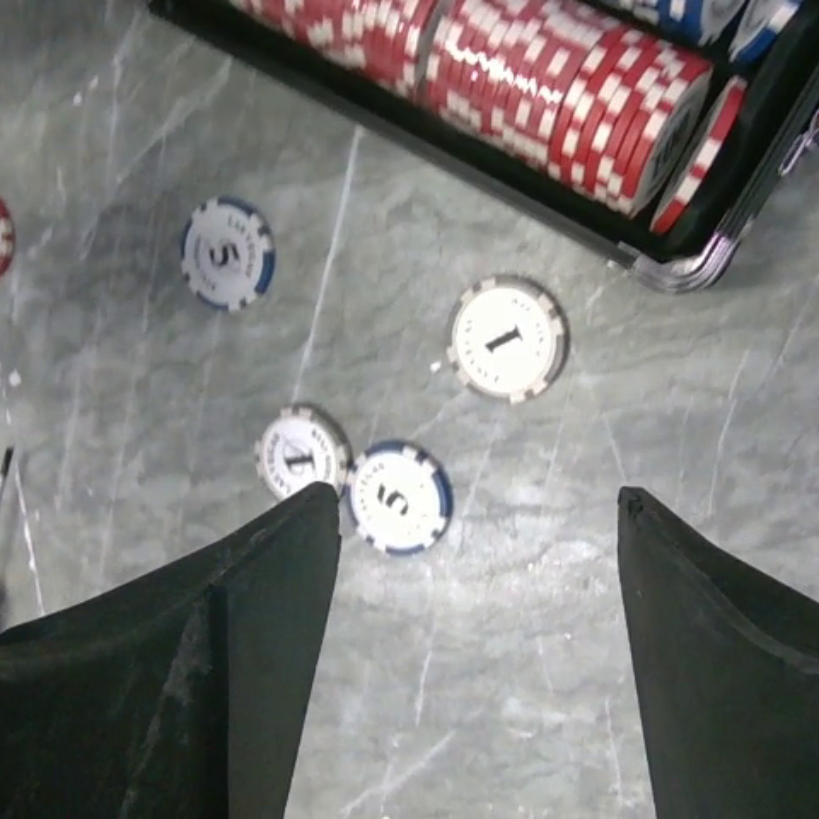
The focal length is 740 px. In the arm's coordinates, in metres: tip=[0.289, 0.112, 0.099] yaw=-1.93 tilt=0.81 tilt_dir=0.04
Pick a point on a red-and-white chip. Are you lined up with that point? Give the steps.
Red-and-white chip: pixel (703, 149)
Spot straight below the gripper: (593, 429)
Gap right in the picture: about 0.036 m
Gap up in the picture: about 0.074 m
Picture right, in the arm's axes = (cos(yaw), sin(yaw)) = (cos(-1.93), sin(-1.93)) = (-0.352, -0.936)
Picture up, in the arm's axes = (-sin(yaw), cos(yaw)) = (0.936, -0.352)
Move = gap right * picture right + gap up * picture up = 0.036 * (-0.352, -0.936) + 0.074 * (0.936, -0.352) = (0.057, -0.060) m
Goal = tip + move = (0.289, 0.112) + (0.057, -0.060) = (0.346, 0.052) m
Distance to move = sqrt(0.057^2 + (-0.060)^2) = 0.083 m
Lined up (within 0.02 m)? 0.083 >= 0.02, so no
